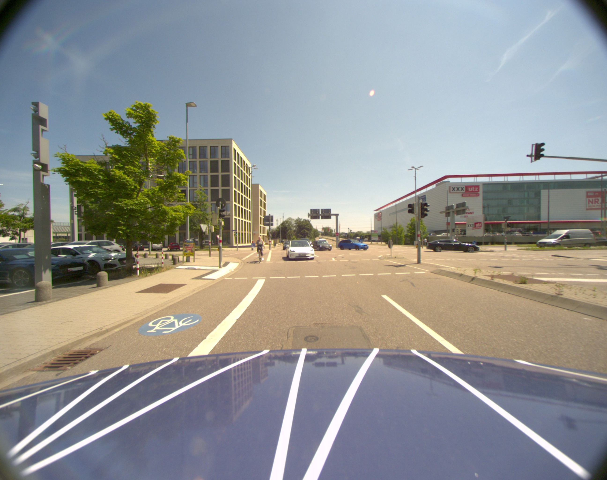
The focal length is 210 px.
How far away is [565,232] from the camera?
2541 centimetres

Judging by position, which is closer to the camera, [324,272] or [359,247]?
[324,272]

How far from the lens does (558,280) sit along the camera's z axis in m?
7.56

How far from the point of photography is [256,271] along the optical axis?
11.0m

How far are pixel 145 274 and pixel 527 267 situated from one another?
1824cm

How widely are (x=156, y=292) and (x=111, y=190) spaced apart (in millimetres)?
4103

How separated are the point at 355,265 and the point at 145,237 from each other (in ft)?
34.2

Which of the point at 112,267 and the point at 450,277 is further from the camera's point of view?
the point at 112,267

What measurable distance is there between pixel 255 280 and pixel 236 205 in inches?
1976

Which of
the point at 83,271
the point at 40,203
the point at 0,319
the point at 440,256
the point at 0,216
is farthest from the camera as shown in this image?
the point at 0,216

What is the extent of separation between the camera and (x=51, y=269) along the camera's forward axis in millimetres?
7401

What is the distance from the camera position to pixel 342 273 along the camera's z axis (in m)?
9.41

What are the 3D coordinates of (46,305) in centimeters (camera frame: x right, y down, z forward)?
(-614, 151, 506)

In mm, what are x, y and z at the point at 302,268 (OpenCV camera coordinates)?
(-99, 1409, 11669)

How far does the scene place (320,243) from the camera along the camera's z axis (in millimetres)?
28033

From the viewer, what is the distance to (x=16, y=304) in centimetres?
554

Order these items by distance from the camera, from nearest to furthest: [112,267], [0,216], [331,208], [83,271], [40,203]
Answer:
[40,203] → [83,271] → [112,267] → [0,216] → [331,208]

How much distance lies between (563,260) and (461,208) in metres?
18.3

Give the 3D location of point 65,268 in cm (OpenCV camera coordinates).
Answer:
(-888, 98, 791)

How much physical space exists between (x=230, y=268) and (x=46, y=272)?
22.5 feet

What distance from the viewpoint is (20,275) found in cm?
726

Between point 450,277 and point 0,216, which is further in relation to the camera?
point 0,216

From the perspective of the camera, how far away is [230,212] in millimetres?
52600
